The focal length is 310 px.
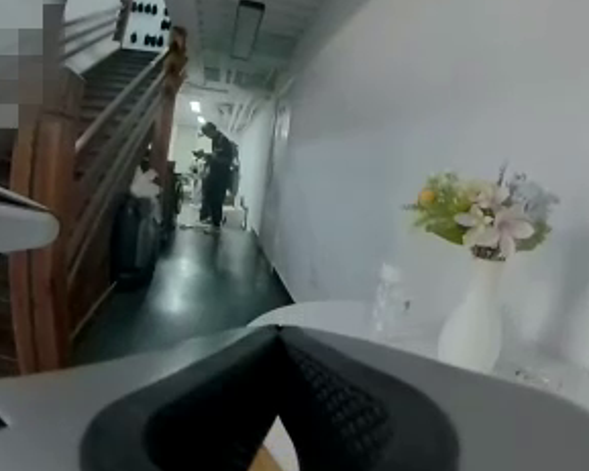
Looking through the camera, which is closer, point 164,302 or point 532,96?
point 532,96

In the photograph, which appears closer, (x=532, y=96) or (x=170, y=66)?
(x=532, y=96)

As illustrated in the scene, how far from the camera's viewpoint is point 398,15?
3.700 feet

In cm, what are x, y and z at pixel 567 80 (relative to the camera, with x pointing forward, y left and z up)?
(48.3, -60.7, 30.9)

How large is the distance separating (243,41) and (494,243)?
2875mm

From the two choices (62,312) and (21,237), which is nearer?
(21,237)

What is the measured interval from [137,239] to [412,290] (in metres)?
1.97

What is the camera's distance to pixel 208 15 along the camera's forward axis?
2.52 metres

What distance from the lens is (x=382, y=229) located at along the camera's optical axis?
1.27 metres

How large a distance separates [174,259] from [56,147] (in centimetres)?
239.5

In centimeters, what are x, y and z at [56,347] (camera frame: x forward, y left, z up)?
(92.1, 82.6, -42.8)

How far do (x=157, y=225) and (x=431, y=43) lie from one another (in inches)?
91.99

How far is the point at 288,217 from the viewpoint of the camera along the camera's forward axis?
9.289 ft

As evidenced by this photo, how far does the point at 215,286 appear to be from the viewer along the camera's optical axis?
8.578ft

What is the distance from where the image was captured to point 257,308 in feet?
7.64

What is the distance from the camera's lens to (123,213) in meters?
2.09

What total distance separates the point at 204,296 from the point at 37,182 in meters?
1.74

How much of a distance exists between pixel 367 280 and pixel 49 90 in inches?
55.13

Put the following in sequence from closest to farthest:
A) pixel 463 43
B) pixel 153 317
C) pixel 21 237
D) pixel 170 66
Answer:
pixel 21 237 < pixel 463 43 < pixel 153 317 < pixel 170 66

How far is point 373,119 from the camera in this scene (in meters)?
1.37

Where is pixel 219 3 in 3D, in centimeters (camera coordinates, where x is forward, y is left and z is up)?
(228.9, 71.6, 213.3)

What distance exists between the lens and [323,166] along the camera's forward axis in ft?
6.64

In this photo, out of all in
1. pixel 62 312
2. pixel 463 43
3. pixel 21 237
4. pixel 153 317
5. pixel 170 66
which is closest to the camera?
pixel 21 237
